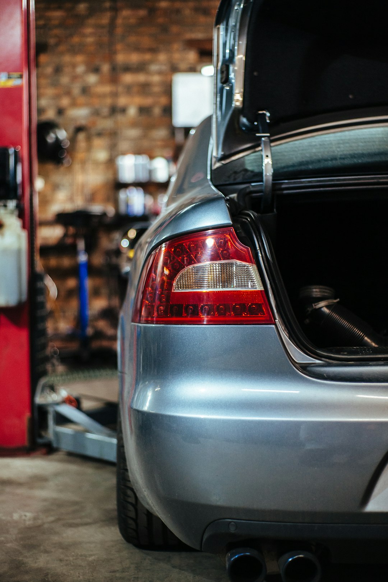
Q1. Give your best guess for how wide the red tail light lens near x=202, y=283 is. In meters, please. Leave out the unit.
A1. 0.288

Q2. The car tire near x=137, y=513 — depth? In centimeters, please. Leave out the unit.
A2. 243.1

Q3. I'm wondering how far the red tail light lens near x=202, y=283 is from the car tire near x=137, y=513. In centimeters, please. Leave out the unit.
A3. 78.0

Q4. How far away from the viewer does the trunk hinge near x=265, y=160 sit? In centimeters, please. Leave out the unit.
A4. 226.2

